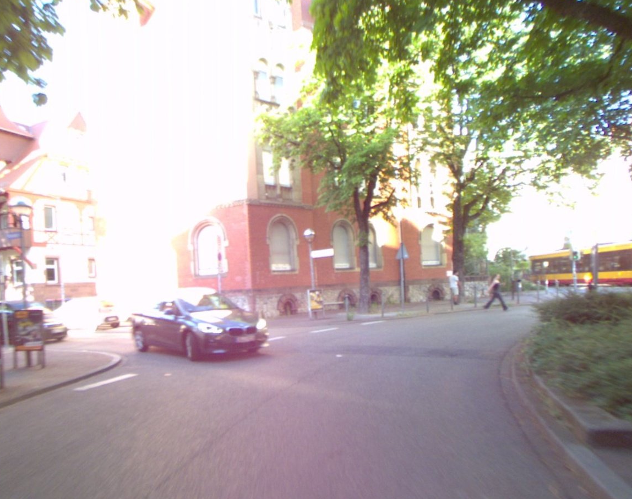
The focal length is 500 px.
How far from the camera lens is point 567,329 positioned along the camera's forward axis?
10023 mm

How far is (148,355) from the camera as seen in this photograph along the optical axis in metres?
12.4

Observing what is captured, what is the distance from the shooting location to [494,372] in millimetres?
9166

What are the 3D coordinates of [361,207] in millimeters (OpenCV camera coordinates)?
(2170, -2212, 28149)

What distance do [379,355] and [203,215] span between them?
14.1 meters

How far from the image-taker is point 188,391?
7781 millimetres

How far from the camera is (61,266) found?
34170 mm

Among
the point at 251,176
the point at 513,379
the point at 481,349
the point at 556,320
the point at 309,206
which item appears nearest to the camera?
the point at 513,379

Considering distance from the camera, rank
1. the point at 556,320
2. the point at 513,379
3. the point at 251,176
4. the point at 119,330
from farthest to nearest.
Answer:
1. the point at 251,176
2. the point at 119,330
3. the point at 556,320
4. the point at 513,379

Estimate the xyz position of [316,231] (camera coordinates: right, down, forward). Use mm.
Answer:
(-152, -900, 25853)

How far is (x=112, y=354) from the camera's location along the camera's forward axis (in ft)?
43.0

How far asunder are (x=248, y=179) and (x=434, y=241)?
526 inches

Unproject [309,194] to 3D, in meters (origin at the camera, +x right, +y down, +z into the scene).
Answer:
(-0.53, -2.68, 25.32)

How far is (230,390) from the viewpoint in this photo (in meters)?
7.78

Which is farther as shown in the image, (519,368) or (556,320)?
(556,320)

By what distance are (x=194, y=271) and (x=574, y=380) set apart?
62.3 ft

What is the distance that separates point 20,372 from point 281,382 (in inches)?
232

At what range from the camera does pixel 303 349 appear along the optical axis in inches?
485

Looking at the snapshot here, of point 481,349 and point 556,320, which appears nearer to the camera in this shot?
point 556,320

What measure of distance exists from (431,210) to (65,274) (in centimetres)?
2543

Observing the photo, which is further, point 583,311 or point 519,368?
point 583,311

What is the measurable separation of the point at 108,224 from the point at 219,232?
6879 mm

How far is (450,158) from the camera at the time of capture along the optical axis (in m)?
26.0
